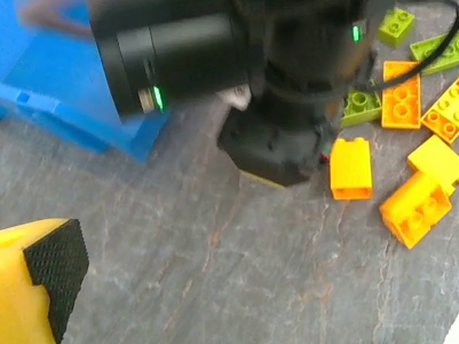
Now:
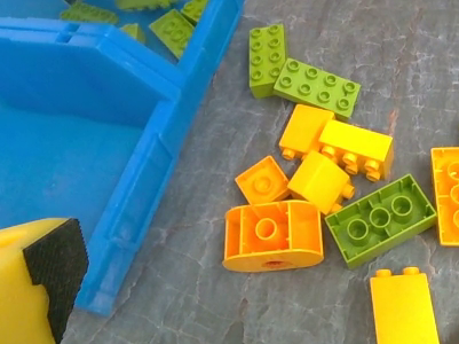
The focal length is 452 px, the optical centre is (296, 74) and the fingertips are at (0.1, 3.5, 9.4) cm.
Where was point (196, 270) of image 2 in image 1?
[206, 140]
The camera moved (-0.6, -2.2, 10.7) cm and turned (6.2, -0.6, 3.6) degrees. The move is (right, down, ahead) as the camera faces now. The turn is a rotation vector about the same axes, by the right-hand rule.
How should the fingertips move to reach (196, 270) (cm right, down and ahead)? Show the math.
In image 1: (206, 140)
Lens distortion: small
With the camera's turn undone = (206, 140) rotated by (-6.2, 0.6, -3.6) degrees = (215, 196)
Shift in y = 196 - 270 = -74 px
Pixels from centre = 196 - 74 = 122 px
Depth = (focal length · move down - pixels from centre · move ahead) / shift = (452 · (-2.2) - 122 · 10.7) / (-74) = (-994.4 - 1305.4) / (-74) = -2299.8 / (-74) = 31.1 cm
Right of the camera ≈ -7.0 cm
Down from the camera ≈ 13.6 cm
Offset = (right, down, depth) - fingertips = (-7.0, 13.6, 31.1) - (0.1, 3.5, 9.4) = (-7.1, 10.1, 21.7) cm
Between the fingers? no
